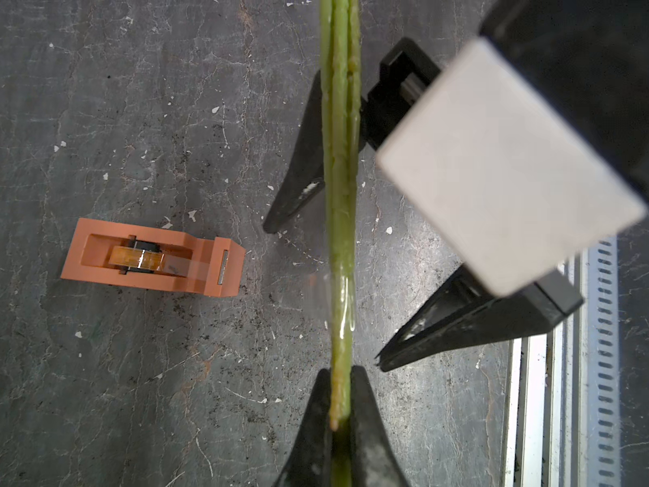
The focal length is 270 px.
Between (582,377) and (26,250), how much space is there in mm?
565

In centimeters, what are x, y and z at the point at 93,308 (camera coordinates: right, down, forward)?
(-20.7, 5.4, 26.2)

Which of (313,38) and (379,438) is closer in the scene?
(379,438)

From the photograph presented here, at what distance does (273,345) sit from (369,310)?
0.099 m

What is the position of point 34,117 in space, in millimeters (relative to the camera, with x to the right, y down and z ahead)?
(-286, -118, 286)

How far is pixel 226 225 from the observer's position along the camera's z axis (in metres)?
0.282

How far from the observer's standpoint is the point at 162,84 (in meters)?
0.301

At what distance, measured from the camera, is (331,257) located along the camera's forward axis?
79 mm

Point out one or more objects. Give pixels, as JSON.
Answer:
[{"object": "long green stems", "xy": [338, 169]}]

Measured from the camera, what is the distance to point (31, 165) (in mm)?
278

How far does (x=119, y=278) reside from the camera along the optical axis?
0.214 m

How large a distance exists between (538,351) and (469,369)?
0.085 meters

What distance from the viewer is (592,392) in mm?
281

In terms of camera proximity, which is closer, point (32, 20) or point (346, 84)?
point (346, 84)

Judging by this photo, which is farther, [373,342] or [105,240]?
[373,342]

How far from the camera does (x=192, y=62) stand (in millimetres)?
307

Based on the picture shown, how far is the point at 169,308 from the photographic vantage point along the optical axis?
267 mm

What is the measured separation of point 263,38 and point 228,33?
0.130 ft
